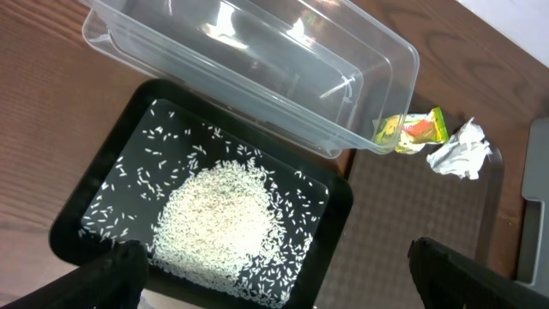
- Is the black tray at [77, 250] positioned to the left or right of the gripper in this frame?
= left
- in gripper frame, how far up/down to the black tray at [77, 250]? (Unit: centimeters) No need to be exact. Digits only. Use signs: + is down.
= 13
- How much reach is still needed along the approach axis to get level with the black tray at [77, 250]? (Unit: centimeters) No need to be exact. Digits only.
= 13
